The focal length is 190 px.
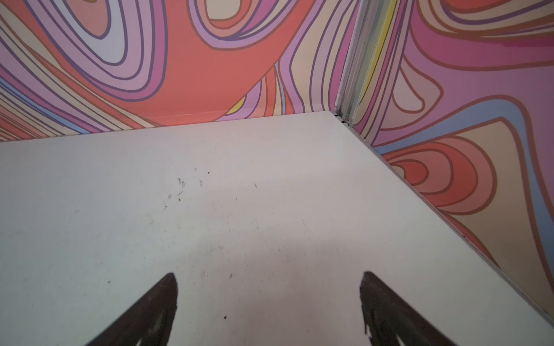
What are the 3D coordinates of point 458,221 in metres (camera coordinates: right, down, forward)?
(0.269, 0.064, 0.270)

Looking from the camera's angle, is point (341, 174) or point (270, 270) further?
point (341, 174)

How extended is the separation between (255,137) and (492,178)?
319 mm

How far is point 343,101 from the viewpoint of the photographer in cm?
43.9

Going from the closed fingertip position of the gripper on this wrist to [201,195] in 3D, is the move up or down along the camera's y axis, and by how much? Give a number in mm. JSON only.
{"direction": "up", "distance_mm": 22}

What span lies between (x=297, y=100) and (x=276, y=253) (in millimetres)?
335

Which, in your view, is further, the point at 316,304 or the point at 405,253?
the point at 405,253

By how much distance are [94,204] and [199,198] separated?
0.13 m

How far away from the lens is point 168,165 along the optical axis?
0.957 ft

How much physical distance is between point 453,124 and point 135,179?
441 millimetres

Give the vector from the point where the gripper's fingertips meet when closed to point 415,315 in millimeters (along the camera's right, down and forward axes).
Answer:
(51, -6, -30)

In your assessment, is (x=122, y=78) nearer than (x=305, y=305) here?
No

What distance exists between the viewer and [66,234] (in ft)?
0.68

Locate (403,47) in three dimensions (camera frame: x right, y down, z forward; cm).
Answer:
(22.7, -19.2, 31.6)

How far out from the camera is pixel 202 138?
34.4 centimetres

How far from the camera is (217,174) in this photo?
279 millimetres

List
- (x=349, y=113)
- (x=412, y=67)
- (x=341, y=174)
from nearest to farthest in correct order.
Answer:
1. (x=341, y=174)
2. (x=412, y=67)
3. (x=349, y=113)

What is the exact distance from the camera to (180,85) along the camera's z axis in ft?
1.22

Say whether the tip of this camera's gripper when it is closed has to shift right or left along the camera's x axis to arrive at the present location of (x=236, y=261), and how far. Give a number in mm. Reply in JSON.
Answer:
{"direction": "left", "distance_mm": 28}

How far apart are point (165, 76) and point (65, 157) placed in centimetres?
20.0

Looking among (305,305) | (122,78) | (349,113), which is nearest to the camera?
(305,305)

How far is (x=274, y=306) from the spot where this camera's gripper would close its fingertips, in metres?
0.09

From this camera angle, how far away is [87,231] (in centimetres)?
21.0

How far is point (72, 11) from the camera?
0.29 metres

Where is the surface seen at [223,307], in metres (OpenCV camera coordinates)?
(-0.035, 0.106, 0.161)

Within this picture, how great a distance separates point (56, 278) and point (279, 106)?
0.41m

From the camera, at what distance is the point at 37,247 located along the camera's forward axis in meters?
0.20
